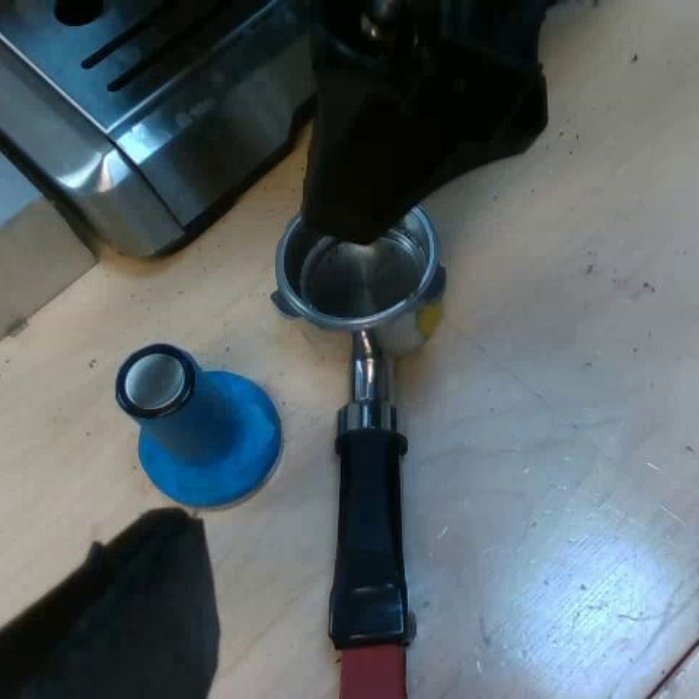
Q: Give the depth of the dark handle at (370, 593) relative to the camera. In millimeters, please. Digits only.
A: 283
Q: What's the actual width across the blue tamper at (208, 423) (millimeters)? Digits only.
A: 47
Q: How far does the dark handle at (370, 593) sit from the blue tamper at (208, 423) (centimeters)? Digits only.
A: 7.6
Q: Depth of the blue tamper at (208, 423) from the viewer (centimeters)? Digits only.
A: 28.5
